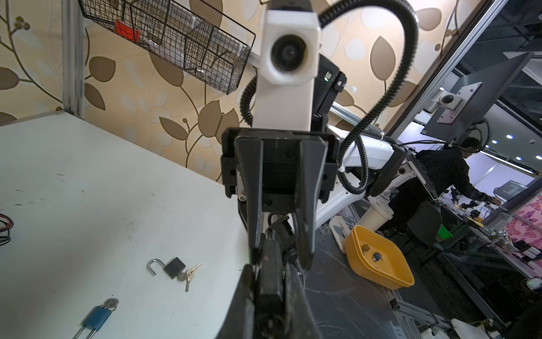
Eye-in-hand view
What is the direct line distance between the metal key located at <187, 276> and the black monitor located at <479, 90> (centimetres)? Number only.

86.5

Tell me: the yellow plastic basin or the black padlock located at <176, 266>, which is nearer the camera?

black padlock

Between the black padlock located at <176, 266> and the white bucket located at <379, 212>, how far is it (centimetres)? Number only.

76.0

